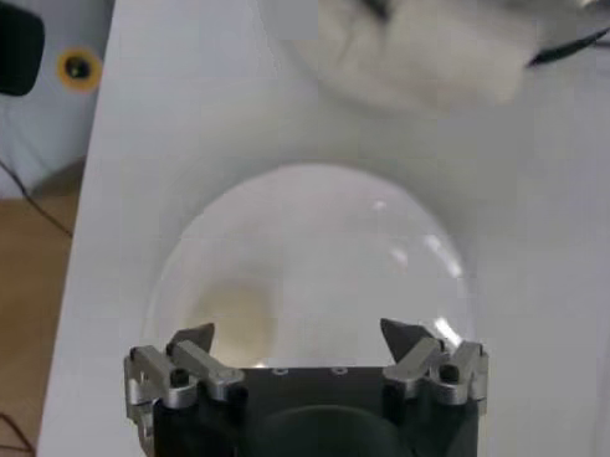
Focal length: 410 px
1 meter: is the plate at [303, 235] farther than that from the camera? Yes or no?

no

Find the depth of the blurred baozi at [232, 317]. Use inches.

The blurred baozi at [232, 317] sits about 15.0 inches away.

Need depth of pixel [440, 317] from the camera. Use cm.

That's 42.0 centimeters.

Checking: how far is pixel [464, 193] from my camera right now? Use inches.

I'd say 17.2 inches.

